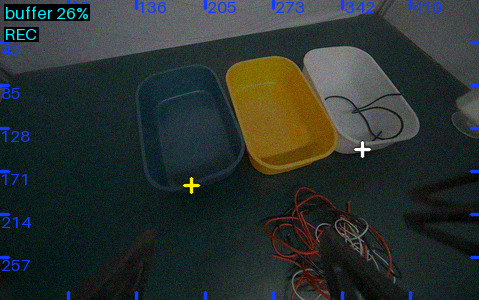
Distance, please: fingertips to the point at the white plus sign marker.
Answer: approximately 32.5 centimetres
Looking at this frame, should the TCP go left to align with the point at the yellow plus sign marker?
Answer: yes
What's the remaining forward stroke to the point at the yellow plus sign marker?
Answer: approximately 13.4 centimetres
